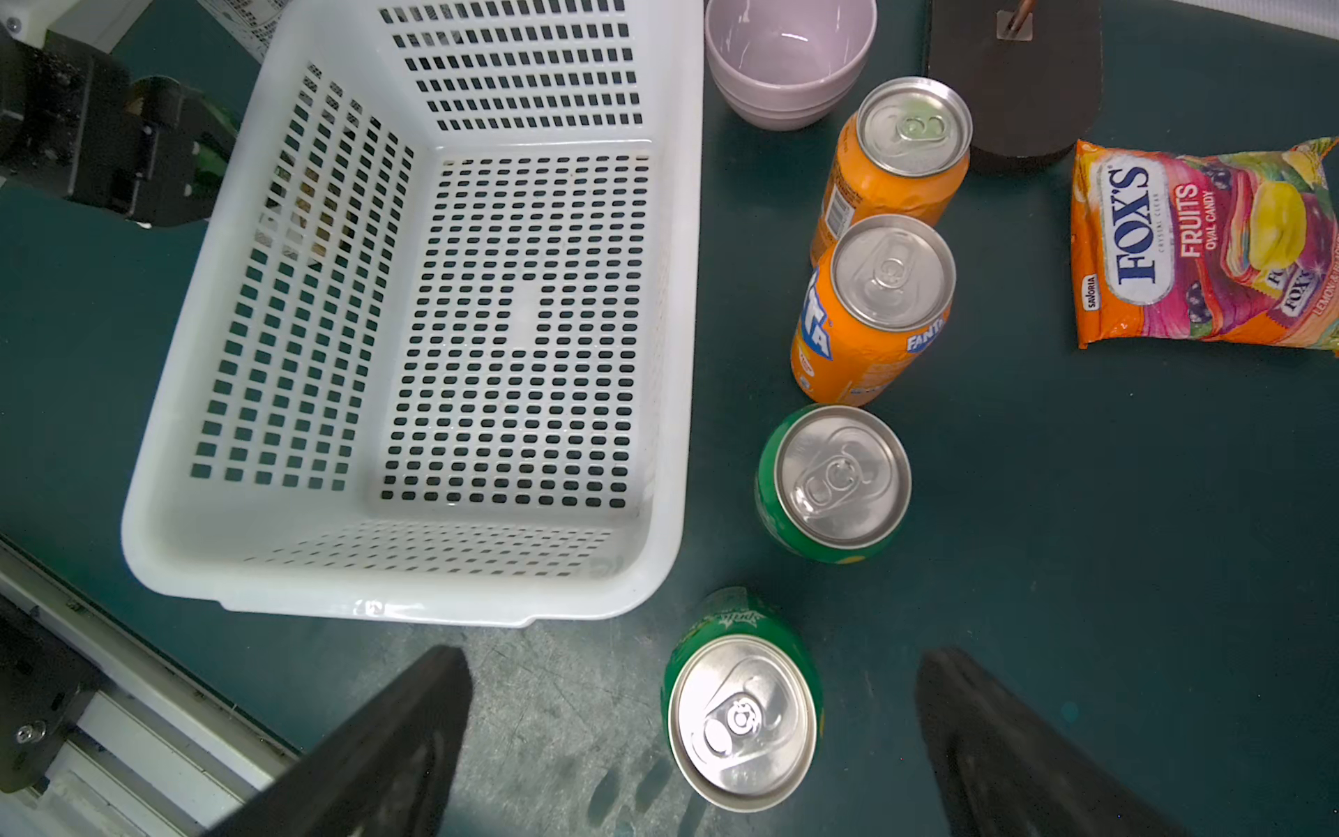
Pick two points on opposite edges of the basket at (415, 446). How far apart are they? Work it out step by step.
True span ~ 27.1 cm
Edges: (188, 292), (693, 319)
Span in pixels = sqrt((693 - 188)**2 + (319 - 292)**2) = 506 px
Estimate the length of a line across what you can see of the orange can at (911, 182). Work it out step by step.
True span ~ 6.2 cm
Edges: (834, 162), (953, 194)
Span in pixels = sqrt((953 - 834)**2 + (194 - 162)**2) = 123 px
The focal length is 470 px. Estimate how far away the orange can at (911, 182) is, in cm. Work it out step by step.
Distance from the camera = focal length * true span / span in pixels = 470 * 6.2 / 123 = 23.7 cm
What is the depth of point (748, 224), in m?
0.362
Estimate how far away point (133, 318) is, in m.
0.382
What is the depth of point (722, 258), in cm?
35.7
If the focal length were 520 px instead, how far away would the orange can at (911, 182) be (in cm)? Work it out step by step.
Distance from the camera = focal length * true span / span in pixels = 520 * 6.2 / 123 = 26.2 cm
